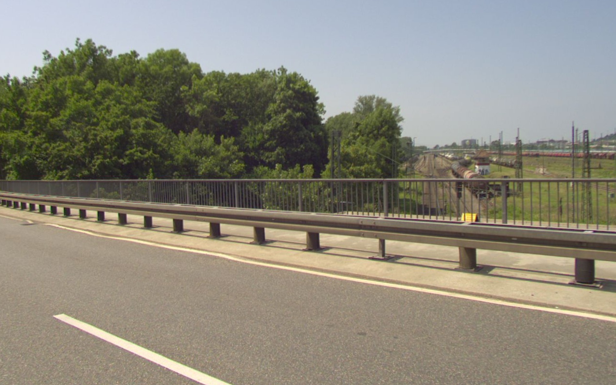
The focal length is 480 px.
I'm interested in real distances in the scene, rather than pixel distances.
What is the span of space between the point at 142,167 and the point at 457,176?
32398 millimetres

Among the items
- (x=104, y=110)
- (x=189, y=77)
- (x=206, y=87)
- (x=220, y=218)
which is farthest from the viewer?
(x=189, y=77)

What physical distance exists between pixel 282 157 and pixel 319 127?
7899 mm

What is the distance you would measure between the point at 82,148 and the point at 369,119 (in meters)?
55.3

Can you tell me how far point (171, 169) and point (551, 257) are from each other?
40.0 metres

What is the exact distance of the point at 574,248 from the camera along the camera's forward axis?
5.99 m

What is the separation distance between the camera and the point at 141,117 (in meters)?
42.7

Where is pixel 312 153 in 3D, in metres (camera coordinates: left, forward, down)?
(-0.47, 63.55, -5.01)

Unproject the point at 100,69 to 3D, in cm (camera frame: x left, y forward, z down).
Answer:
(2501, 5488, -1442)

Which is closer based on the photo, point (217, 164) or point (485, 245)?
point (485, 245)

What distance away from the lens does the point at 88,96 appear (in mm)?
40019

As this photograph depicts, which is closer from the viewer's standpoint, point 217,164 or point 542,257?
point 542,257

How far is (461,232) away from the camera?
6.72 m

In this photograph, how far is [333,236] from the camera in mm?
9171

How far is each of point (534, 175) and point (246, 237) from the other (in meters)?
5.24

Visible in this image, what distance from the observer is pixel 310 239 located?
9033 millimetres

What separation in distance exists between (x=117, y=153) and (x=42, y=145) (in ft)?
20.9

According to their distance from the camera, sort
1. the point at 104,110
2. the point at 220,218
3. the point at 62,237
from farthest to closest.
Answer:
the point at 104,110, the point at 62,237, the point at 220,218

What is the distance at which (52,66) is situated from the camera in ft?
172

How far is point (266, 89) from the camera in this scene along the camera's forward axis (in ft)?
228

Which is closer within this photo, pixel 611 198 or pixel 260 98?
pixel 611 198

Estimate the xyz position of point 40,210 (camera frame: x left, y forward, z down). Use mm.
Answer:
(9832, 16626, 686)

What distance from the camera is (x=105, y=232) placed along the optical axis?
1113cm
